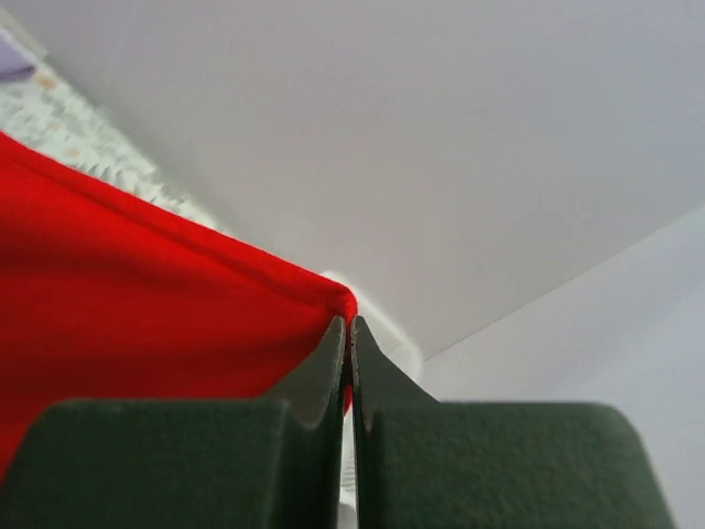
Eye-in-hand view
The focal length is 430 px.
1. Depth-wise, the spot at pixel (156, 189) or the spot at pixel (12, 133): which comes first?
Closer: the spot at pixel (12, 133)
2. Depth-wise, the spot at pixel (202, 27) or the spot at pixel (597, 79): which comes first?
Closer: the spot at pixel (597, 79)
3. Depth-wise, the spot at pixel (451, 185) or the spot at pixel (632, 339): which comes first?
Closer: the spot at pixel (632, 339)
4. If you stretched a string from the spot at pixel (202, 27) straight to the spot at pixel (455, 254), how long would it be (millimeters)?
Roughly 553 millimeters in a straight line.
